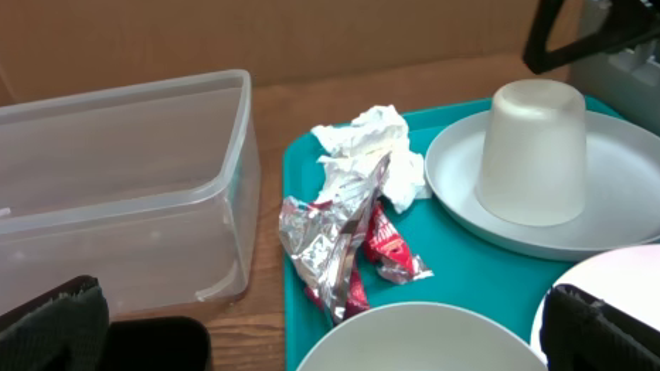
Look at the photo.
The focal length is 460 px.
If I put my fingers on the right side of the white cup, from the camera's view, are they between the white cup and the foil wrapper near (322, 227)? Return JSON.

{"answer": "no"}

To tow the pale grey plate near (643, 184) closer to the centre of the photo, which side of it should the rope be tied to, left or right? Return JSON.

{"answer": "left"}

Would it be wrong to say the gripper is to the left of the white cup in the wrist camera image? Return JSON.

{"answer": "no"}

